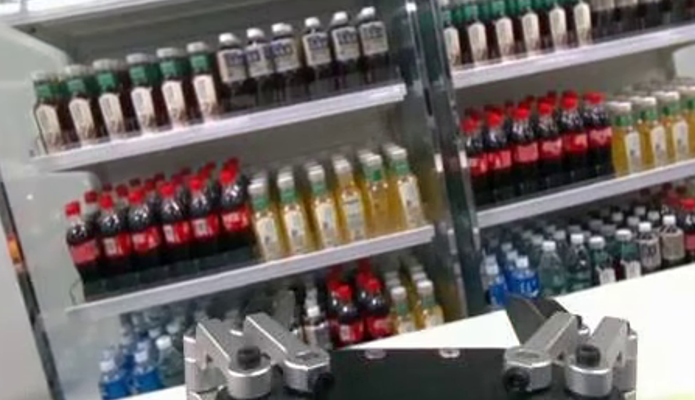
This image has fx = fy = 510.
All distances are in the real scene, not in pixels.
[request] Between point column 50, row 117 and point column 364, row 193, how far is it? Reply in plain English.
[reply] In the real scene, point column 364, row 193 and point column 50, row 117 are separated by 0.75 m, point to point.
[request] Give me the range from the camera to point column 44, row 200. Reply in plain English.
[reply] Looking through the camera, point column 44, row 200 is about 1.23 m away.
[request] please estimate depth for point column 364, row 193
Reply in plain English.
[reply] From the lens, point column 364, row 193 is about 1.29 m away.
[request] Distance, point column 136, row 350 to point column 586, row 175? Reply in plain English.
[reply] Point column 136, row 350 and point column 586, row 175 are 1.26 m apart.
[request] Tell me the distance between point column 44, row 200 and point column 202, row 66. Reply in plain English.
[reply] The 3D distance between point column 44, row 200 and point column 202, row 66 comes to 0.48 m.
